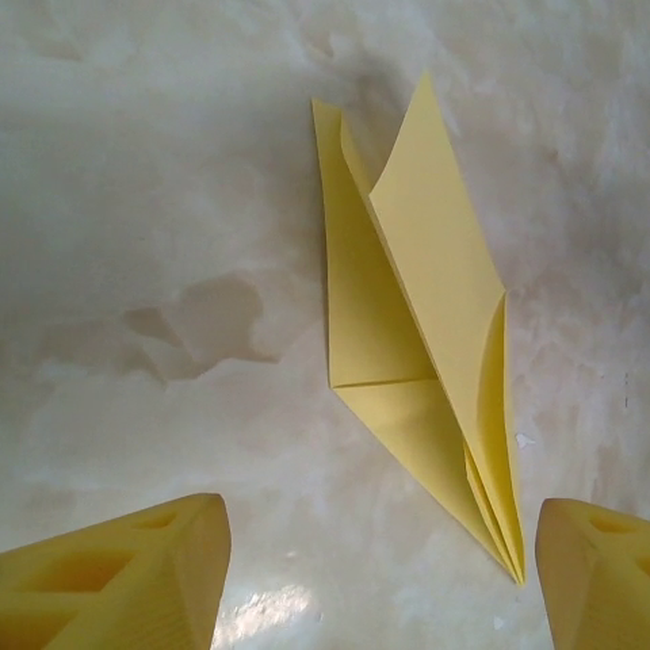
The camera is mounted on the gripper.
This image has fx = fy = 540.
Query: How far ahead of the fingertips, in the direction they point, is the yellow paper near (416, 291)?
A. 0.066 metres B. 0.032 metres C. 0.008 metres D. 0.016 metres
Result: A
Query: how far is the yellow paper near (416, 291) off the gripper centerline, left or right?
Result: Right by 0.009 metres
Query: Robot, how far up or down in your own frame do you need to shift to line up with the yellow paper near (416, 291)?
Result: Up by 0.017 metres
